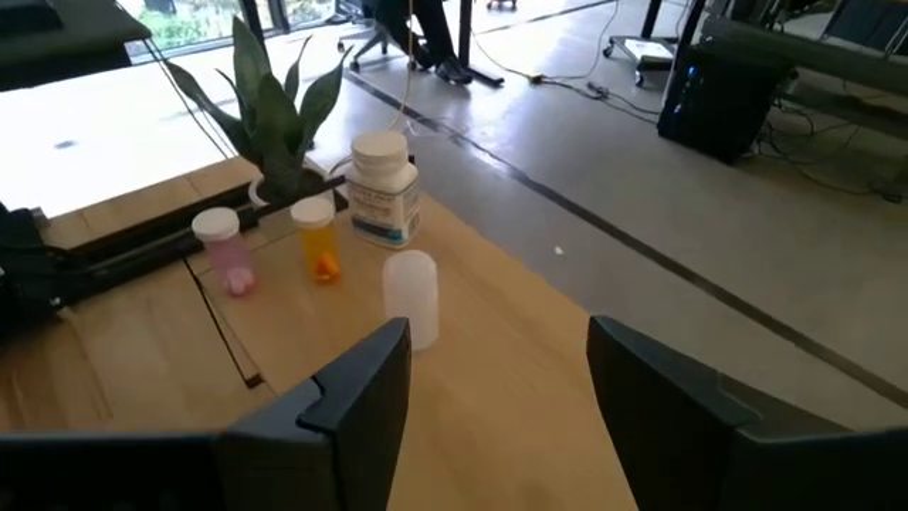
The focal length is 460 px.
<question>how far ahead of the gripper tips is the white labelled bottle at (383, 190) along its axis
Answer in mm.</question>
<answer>232mm</answer>
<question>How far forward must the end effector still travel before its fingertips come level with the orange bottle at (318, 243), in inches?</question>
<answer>8.0in</answer>
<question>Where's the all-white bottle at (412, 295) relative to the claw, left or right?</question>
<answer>left</answer>
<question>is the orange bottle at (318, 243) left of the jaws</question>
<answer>yes</answer>
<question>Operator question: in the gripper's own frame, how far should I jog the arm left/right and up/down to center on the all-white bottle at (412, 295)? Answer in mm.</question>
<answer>40mm to the left, then 61mm down</answer>
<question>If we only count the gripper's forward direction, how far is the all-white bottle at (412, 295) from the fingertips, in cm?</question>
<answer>14.6cm</answer>
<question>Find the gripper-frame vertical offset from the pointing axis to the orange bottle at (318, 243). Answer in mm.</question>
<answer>48mm down</answer>
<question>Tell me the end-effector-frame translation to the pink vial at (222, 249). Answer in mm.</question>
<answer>166mm to the left, then 44mm down, then 181mm forward</answer>
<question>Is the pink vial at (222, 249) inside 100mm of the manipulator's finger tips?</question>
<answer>no</answer>
